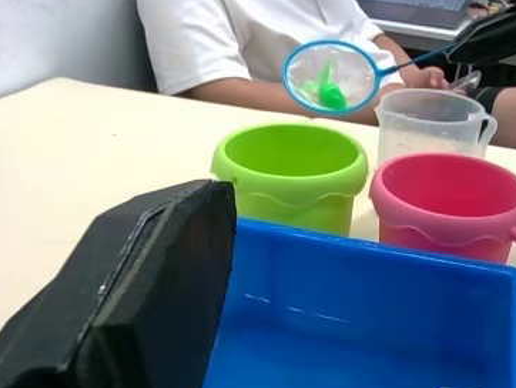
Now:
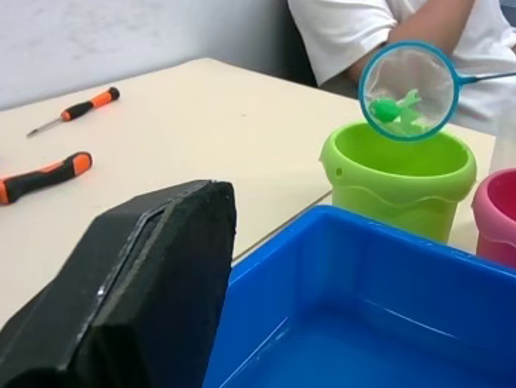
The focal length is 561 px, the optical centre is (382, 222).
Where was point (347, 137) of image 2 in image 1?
[237, 146]
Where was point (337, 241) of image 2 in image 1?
[246, 251]
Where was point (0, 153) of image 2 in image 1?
out of view
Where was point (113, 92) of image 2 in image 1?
out of view
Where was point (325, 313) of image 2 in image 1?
[244, 323]
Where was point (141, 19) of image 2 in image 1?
out of view
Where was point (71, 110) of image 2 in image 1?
out of view
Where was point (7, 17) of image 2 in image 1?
out of view
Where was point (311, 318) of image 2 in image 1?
[231, 331]
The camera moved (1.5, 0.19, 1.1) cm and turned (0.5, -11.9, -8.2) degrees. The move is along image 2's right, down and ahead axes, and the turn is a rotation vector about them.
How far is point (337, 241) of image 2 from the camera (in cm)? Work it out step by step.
Same point in image 1: (246, 251)
Lens distortion: small
Corrected for the turn = (246, 251) rotated by (-0.5, 11.9, 8.2) degrees = (362, 244)
Parallax in x = 362 - 337 = 25 px
Pixels from centre = 362 - 382 = -20 px
Depth = (focal length × move right - pixels from centre × move ahead) / parallax = (561 × 1.5 - (-20) × 1.1) / 25 = (841.5 - (-22)) / 25 = 863.5 / 25 = 34.5 cm
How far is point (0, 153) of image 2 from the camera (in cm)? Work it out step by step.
Same point in image 1: out of view, so can't triangulate
Estimated depth ≈ 52.8 cm
